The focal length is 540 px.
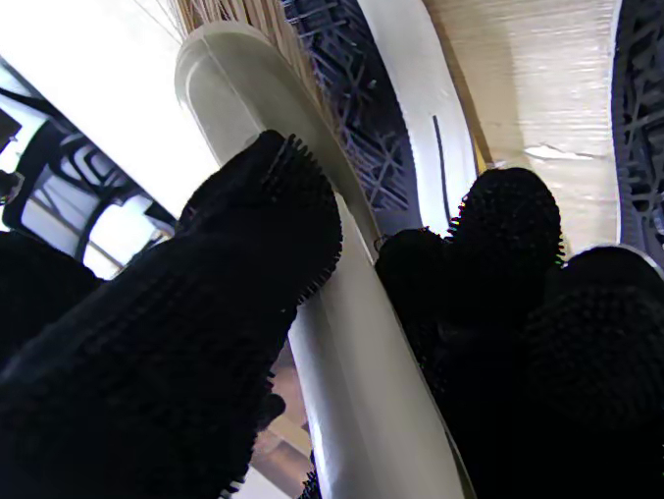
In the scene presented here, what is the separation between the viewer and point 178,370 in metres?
0.07

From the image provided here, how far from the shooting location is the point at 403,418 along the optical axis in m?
0.08

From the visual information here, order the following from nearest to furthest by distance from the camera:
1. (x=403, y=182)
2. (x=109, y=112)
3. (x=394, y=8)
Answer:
(x=394, y=8)
(x=403, y=182)
(x=109, y=112)

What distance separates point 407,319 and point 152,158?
64.5 cm

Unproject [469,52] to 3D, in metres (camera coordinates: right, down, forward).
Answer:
(0.058, -0.082, 0.220)

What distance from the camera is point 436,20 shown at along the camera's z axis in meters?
0.22

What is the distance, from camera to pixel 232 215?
0.281 ft

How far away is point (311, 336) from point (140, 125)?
581mm

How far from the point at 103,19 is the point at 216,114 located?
15.27 inches

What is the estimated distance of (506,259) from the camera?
0.10 metres

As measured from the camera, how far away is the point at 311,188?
92 mm

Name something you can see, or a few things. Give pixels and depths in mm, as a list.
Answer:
- brush (341, 370): 87 mm

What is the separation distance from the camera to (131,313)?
0.224 ft

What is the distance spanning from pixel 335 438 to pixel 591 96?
0.556ft

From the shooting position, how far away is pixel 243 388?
71mm

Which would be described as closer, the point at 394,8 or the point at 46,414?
the point at 46,414

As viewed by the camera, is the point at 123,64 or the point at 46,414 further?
the point at 123,64

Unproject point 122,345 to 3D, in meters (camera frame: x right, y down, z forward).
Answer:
(-0.023, 0.011, 0.066)
